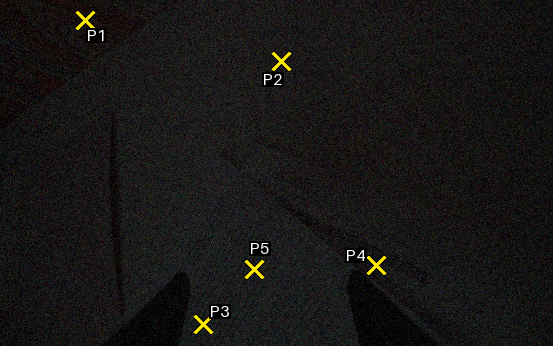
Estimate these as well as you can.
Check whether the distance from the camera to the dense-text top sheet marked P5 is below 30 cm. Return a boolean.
True
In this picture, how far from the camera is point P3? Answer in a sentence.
In camera coordinates, point P3 has a depth of 19.1 cm.
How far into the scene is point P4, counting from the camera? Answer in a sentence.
Point P4 lies at roughly 14.4 cm from the camera.
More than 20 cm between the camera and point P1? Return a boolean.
True
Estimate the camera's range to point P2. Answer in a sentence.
The camera sees point P2 at a depth of 20.6 cm.
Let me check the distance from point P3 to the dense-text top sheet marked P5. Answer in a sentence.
Going straight from point P3 to the dense-text top sheet marked P5 covers 7.5 cm.
